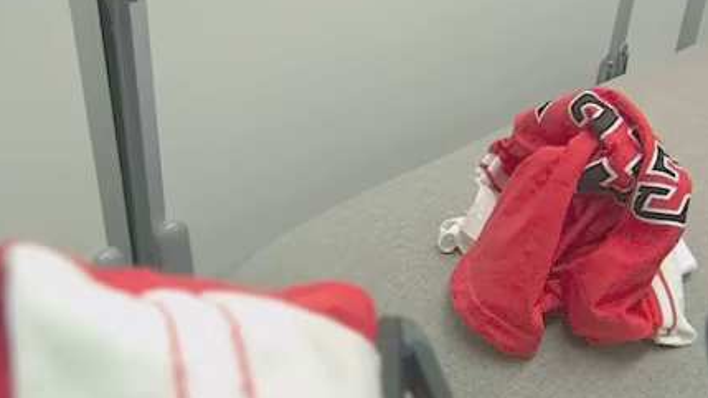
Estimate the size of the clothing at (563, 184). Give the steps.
Real span ≈ 14.4 cm
Opposite edges: (557, 99), (574, 331)
Span in pixels = √((574 - 557)² + (331 - 99)²) = 233 px
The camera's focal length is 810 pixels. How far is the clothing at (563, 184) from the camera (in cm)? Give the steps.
Depth = focal length · real span / span in pixels = 810 · 14.4 / 233 = 50.1 cm
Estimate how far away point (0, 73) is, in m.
0.634
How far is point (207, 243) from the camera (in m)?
0.897
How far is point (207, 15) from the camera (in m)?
0.773
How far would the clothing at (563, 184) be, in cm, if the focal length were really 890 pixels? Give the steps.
Depth = focal length · real span / span in pixels = 890 · 14.4 / 233 = 55.0 cm
